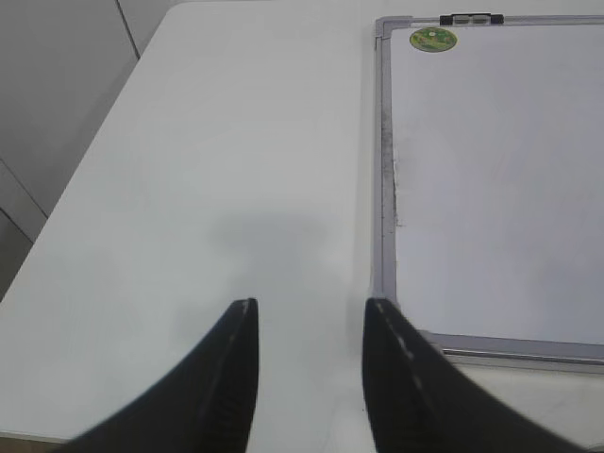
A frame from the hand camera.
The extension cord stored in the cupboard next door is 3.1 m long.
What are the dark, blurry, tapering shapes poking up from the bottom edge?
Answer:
The gripper's fingers
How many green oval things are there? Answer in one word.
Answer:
One
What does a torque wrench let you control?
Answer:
It lets you control how tightly a bolt or nut is turned.
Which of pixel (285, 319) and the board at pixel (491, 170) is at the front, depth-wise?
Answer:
pixel (285, 319)
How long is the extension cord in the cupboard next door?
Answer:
The extension cord is 3.1 m long.
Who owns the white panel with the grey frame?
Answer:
I can't tell from the photo who owns it.
